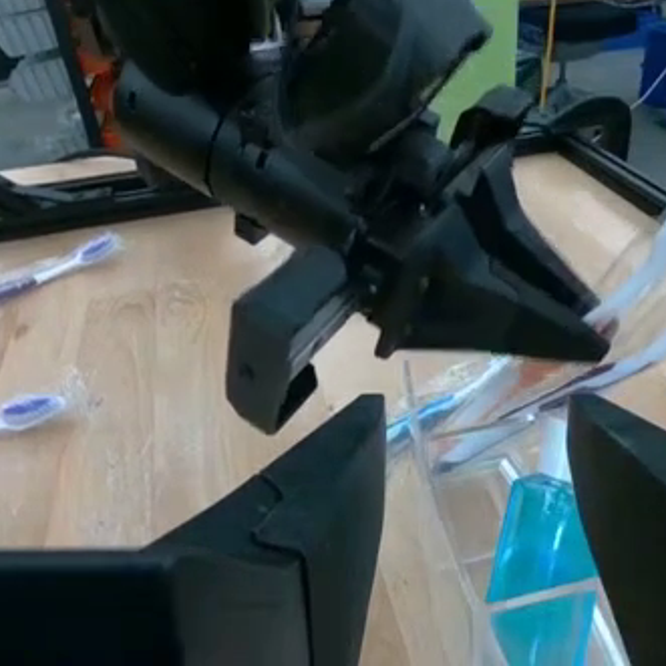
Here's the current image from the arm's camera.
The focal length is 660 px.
The off-center distance of the teal tube near (x=530, y=538) from the gripper centerline is 3 cm to the right.
In the gripper frame, the vertical correction needed to align with the teal tube near (x=530, y=538) is 10 cm down.
Counting only the direction the gripper points, the teal tube near (x=530, y=538) is ahead of the jaw tips by 9 cm.
